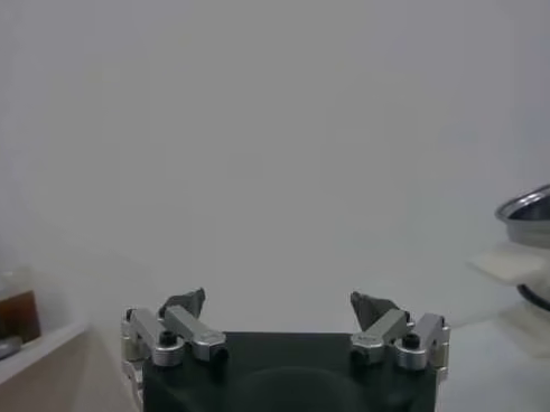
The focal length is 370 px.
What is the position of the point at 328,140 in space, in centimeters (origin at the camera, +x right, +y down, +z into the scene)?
(9.2, -11.3, 64.1)

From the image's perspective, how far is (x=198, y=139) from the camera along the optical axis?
65.2cm

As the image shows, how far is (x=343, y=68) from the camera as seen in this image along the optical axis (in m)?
0.639

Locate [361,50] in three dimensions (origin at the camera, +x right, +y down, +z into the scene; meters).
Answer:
(0.148, -0.267, 0.638)

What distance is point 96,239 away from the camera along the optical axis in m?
0.664

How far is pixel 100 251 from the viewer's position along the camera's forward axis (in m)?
0.664

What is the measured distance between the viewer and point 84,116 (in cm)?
66.1

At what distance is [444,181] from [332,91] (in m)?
0.246

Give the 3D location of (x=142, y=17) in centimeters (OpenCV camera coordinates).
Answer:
(-23.9, -34.0, 65.6)

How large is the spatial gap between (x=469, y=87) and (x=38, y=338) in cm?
85.1

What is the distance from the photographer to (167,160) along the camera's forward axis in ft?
2.149

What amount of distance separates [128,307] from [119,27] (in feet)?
1.671

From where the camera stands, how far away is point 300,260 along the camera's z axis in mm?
647

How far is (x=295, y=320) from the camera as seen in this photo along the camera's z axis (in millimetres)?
651

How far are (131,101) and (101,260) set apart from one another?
0.294 m

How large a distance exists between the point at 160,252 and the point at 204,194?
0.132 meters

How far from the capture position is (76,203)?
0.664m

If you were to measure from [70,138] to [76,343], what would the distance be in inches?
14.93
